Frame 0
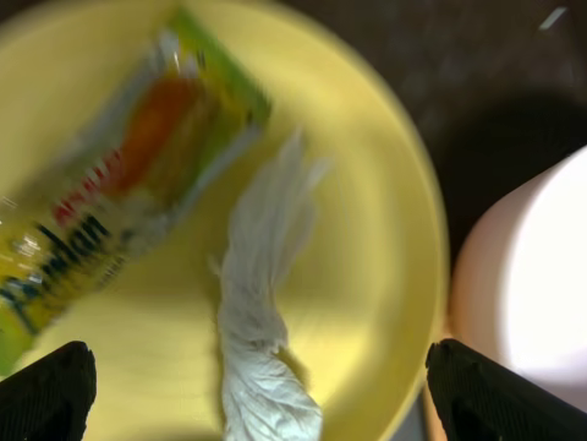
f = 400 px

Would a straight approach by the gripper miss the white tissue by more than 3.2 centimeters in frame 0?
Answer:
yes
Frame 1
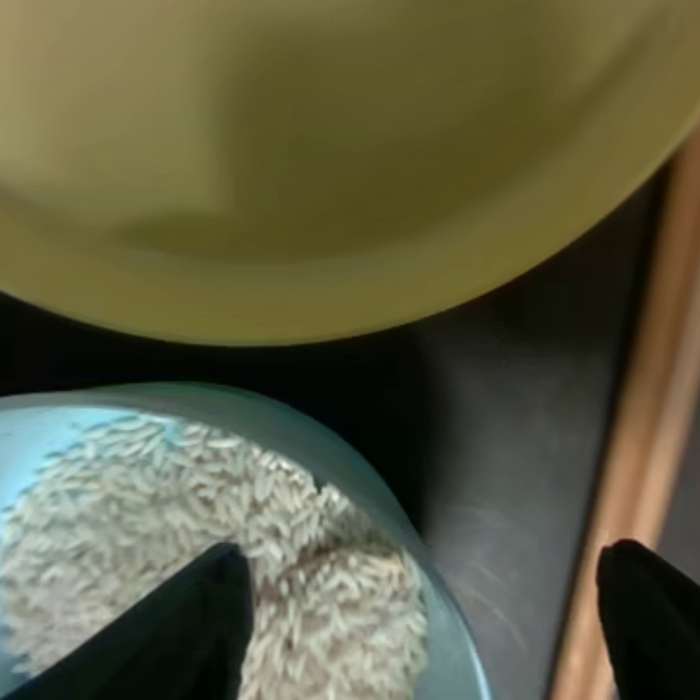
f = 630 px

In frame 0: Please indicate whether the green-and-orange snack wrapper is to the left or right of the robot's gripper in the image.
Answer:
left
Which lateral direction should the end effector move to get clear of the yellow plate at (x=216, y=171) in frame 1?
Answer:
right
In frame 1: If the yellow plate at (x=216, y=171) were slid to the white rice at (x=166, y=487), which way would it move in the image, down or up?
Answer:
down
